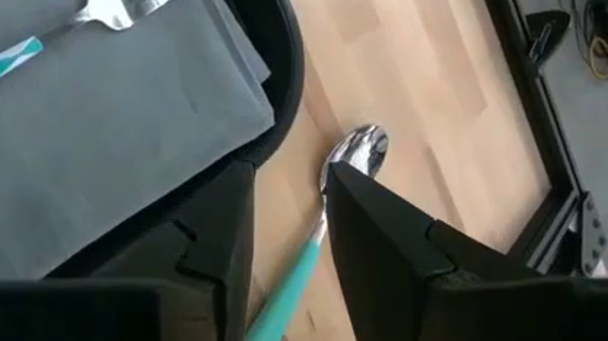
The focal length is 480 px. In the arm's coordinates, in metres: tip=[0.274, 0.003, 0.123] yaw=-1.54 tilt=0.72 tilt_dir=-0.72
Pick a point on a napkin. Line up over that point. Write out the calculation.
Napkin: at (85, 158)
Where the gripper would land: (139, 179)
Offset right in the picture ≈ -0.024 m
Offset up in the picture ≈ 0.010 m
Picture right, in the arm's axes = (cos(yaw), sin(yaw)) = (cos(-1.54), sin(-1.54)) = (0.031, -1.000)
Picture up, in the arm's axes = (-sin(yaw), cos(yaw)) = (1.000, 0.031)
Move = offset right × picture right + offset up × picture up = -0.024 × (0.031, -1.000) + 0.010 × (1.000, 0.031) = (0.009, 0.024) m
New position = tip + move = (0.274, 0.003) + (0.009, 0.024) = (0.283, 0.027) m
Length of the move = √(0.009² + 0.024²) = 0.026 m
Already lined up (within 0.02 m)? 0.026 ≥ 0.02, so no
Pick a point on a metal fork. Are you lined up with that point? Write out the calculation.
Metal fork: at (12, 64)
Where the gripper would land: (139, 179)
Offset right in the picture ≈ -0.055 m
Offset up in the picture ≈ 0.047 m
Picture right, in the arm's axes = (cos(yaw), sin(yaw)) = (cos(-1.54), sin(-1.54)) = (0.031, -1.000)
Picture up, in the arm's axes = (-sin(yaw), cos(yaw)) = (1.000, 0.031)
Move = offset right × picture right + offset up × picture up = -0.055 × (0.031, -1.000) + 0.047 × (1.000, 0.031) = (0.045, 0.056) m
New position = tip + move = (0.274, 0.003) + (0.045, 0.056) = (0.319, 0.059) m
Length of the move = √(0.045² + 0.056²) = 0.072 m
Lined up (within 0.02 m)? 0.072 ≥ 0.02, so no
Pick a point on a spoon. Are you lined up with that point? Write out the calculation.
Spoon: at (362, 147)
Where the gripper would land: (139, 179)
Offset right in the picture ≈ 0.144 m
Offset up in the picture ≈ 0.019 m
Picture right, in the arm's axes = (cos(yaw), sin(yaw)) = (cos(-1.54), sin(-1.54)) = (0.031, -1.000)
Picture up, in the arm's axes = (-sin(yaw), cos(yaw)) = (1.000, 0.031)
Move = offset right × picture right + offset up × picture up = 0.144 × (0.031, -1.000) + 0.019 × (1.000, 0.031) = (0.023, -0.143) m
New position = tip + move = (0.274, 0.003) + (0.023, -0.143) = (0.297, -0.140) m
Length of the move = √(0.023² + (-0.143)²) = 0.145 m
Lined up (within 0.02 m)? 0.145 ≥ 0.02, so no
